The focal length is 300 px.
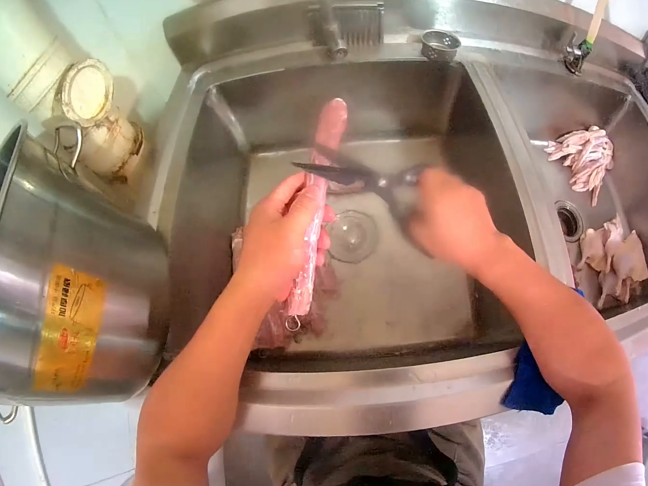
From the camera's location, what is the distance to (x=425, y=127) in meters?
0.598

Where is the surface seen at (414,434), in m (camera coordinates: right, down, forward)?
(0.148, 0.324, 0.407)

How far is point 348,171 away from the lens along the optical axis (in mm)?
295

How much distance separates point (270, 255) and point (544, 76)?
2.384 feet

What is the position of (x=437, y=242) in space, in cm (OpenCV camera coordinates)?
(12.3, 0.0, 30.7)

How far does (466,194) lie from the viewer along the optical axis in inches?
11.41

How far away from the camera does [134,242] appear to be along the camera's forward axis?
28.3 cm

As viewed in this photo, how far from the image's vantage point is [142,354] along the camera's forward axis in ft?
0.790

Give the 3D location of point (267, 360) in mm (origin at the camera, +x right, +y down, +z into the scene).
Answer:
(-105, 215, 507)

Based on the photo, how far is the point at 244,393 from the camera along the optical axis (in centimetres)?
50.2

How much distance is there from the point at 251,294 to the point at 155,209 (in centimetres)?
26.3

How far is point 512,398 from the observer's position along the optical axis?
0.837ft

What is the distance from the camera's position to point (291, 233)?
0.270m

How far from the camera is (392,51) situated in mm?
465

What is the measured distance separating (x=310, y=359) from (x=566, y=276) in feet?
1.408

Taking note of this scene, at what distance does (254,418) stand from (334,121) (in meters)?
0.505

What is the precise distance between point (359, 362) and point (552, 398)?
0.334 metres
